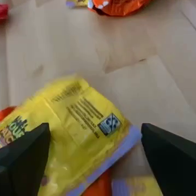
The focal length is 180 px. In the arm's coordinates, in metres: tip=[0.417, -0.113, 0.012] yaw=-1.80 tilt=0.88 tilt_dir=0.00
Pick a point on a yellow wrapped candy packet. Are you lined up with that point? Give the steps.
Yellow wrapped candy packet: pixel (70, 125)
Going straight down, the gripper lands at: (96, 130)
Error right in the picture ≈ -0.014 m
Error up in the picture ≈ 0.002 m
Picture right, in the arm's axes = (cos(yaw), sin(yaw)) = (cos(-1.80), sin(-1.80)) = (-0.227, -0.974)
Picture up, in the arm's axes = (-sin(yaw), cos(yaw)) = (0.974, -0.227)
Move = error right * picture right + error up * picture up = -0.014 * (-0.227, -0.974) + 0.002 * (0.974, -0.227) = (0.005, 0.013) m
Goal = tip + move = (0.417, -0.113) + (0.005, 0.013) = (0.422, -0.100) m
Length of the move = sqrt(0.005^2 + 0.013^2) = 0.014 m
Lined up (within 0.02 m)? 0.014 < 0.02, so yes
